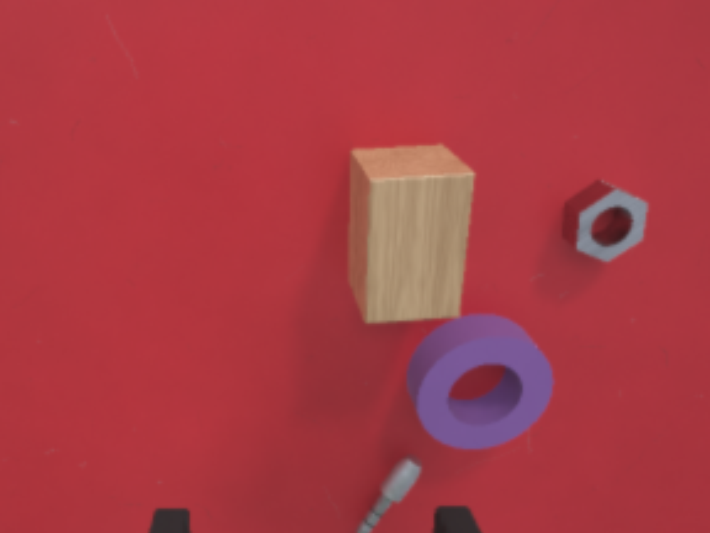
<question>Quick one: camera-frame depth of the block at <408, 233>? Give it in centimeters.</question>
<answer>Around 23.1 cm.</answer>
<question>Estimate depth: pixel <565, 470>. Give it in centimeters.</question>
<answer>Around 34.2 cm.</answer>
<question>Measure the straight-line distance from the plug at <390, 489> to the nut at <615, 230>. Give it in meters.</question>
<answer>Around 0.150 m.</answer>
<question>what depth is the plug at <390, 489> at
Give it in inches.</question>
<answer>Around 12.4 in.</answer>
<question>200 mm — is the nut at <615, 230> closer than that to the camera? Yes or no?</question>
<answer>No.</answer>
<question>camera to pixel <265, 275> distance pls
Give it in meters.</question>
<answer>Around 0.269 m.</answer>
